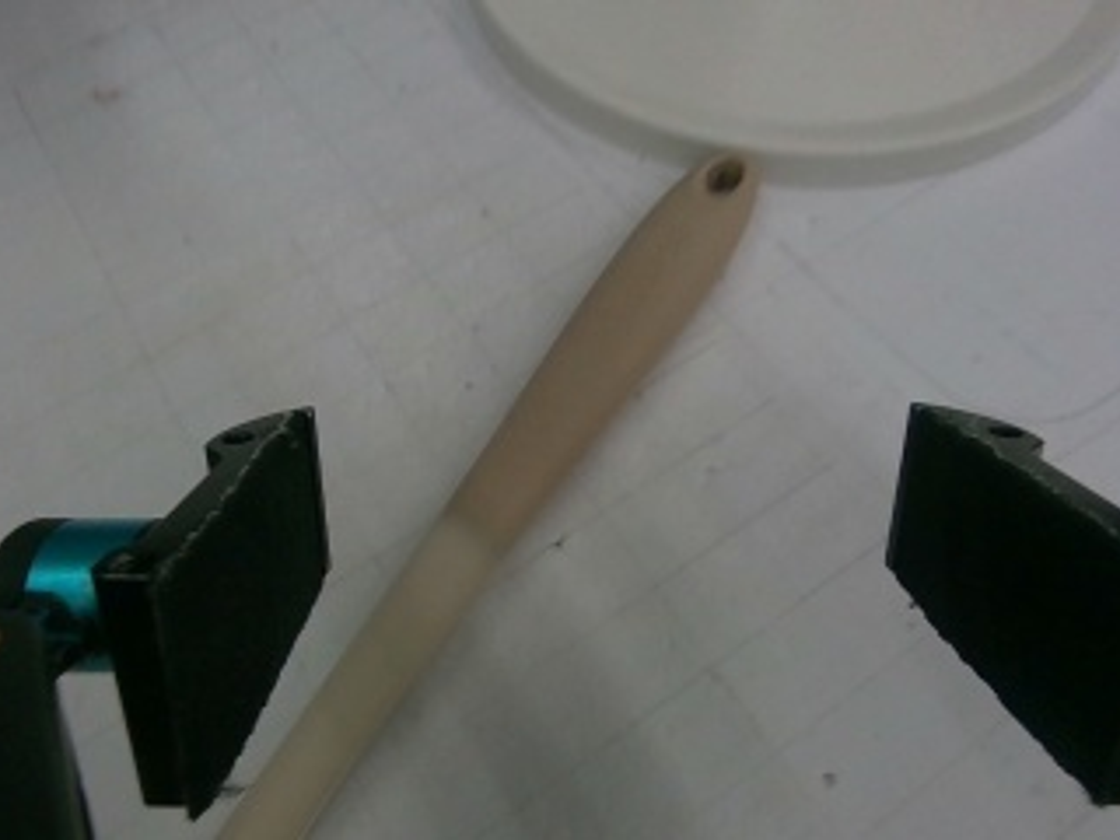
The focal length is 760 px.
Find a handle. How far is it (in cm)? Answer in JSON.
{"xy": [558, 421], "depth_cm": 16.6}
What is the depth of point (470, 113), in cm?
22.0
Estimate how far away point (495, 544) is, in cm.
16.2
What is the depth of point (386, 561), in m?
0.166
